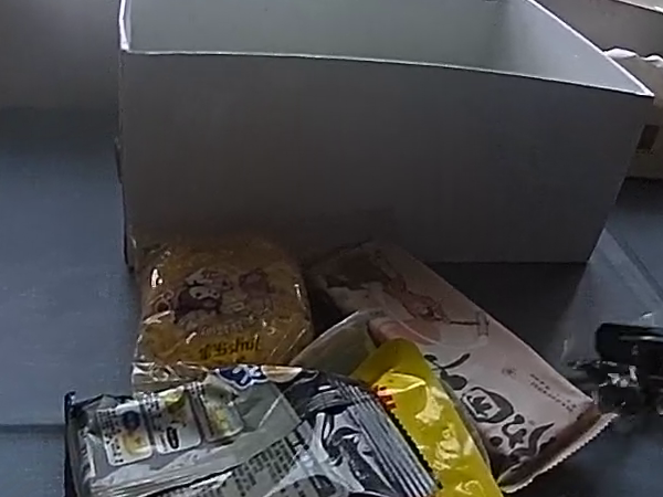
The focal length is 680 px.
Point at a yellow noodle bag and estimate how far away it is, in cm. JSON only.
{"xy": [222, 305], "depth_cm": 30.7}
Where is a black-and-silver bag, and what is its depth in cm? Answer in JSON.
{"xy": [233, 476], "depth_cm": 22.9}
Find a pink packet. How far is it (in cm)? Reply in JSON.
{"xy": [476, 371], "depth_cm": 29.0}
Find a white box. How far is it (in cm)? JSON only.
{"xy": [366, 145], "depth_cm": 32.0}
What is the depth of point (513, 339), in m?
0.30
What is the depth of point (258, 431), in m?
0.24
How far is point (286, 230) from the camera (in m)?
0.35
